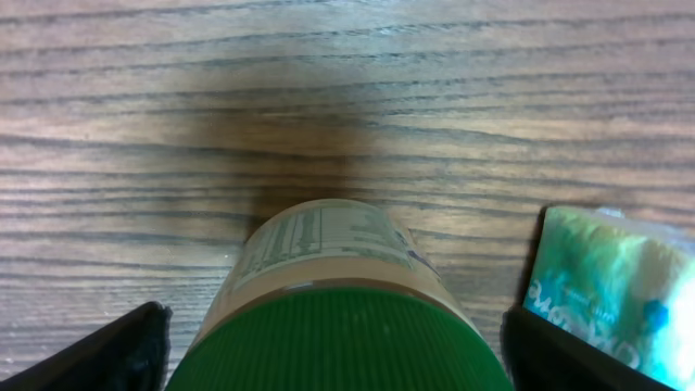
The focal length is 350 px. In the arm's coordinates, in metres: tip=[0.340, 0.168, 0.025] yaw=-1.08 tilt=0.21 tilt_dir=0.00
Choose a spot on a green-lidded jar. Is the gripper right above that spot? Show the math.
Green-lidded jar: at (333, 316)
Spot straight below the gripper: (335, 270)
Error right in the image ≈ -0.004 m
Error up in the image ≈ 0.026 m, ignoring height (the point only appears below the landing spot because of the viewpoint)
Image right, in the arm's axes = (cos(yaw), sin(yaw)) = (cos(-1.08), sin(-1.08)) = (0.471, -0.882)
Image up, in the arm's axes = (-sin(yaw), cos(yaw)) = (0.882, 0.471)
Move = error right × image right + error up × image up = -0.004 × (0.471, -0.882) + 0.026 × (0.882, 0.471) = (0.021, 0.016) m
Goal = tip + move = (0.340, 0.168) + (0.021, 0.016) = (0.361, 0.184) m
Length of the move = √(0.021² + 0.016²) = 0.026 m
Lined up (within 0.02 m)? 0.026 ≥ 0.02, so no
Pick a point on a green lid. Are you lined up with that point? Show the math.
Green lid: at (333, 338)
Spot straight below the gripper: (335, 270)
Error right in the image ≈ -0.005 m
Error up in the image ≈ 0.025 m, ignoring height (the point only appears below the landing spot because of the viewpoint)
Image right, in the arm's axes = (cos(yaw), sin(yaw)) = (cos(-1.08), sin(-1.08)) = (0.471, -0.882)
Image up, in the arm's axes = (-sin(yaw), cos(yaw)) = (0.882, 0.471)
Move = error right × image right + error up × image up = -0.005 × (0.471, -0.882) + 0.025 × (0.882, 0.471) = (0.020, 0.016) m
Goal = tip + move = (0.340, 0.168) + (0.020, 0.016) = (0.360, 0.184) m
Length of the move = √(0.020² + 0.016²) = 0.026 m
Lined up (within 0.02 m)? 0.026 ≥ 0.02, so no
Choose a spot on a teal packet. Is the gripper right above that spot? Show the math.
Teal packet: at (611, 288)
Spot straight below the gripper: (335, 270)
Error right in the image ≈ 0.074 m
Error up in the image ≈ 0.008 m, ignoring height (the point only appears below the landing spot because of the viewpoint)
Image right, in the arm's axes = (cos(yaw), sin(yaw)) = (cos(-1.08), sin(-1.08)) = (0.471, -0.882)
Image up, in the arm's axes = (-sin(yaw), cos(yaw)) = (0.882, 0.471)
Move = error right × image right + error up × image up = 0.074 × (0.471, -0.882) + 0.008 × (0.882, 0.471) = (0.042, -0.061) m
Goal = tip + move = (0.340, 0.168) + (0.042, -0.061) = (0.382, 0.107) m
Length of the move = √(0.042² + (-0.061)²) = 0.074 m
Lined up (within 0.02 m)? 0.074 ≥ 0.02, so no
